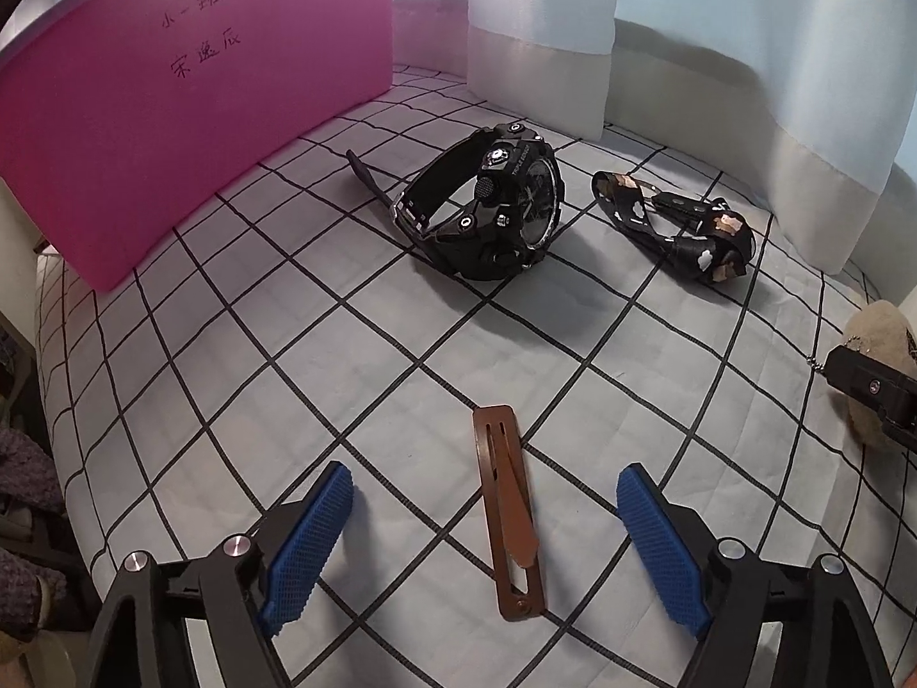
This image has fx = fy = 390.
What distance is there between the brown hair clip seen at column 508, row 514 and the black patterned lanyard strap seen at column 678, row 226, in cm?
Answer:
17.0cm
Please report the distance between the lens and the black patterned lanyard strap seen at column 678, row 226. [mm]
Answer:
186mm
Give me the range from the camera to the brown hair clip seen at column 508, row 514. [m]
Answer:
0.111m
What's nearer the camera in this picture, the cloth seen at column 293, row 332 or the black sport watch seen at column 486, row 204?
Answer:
The black sport watch
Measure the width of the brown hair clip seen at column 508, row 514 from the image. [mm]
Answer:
14mm
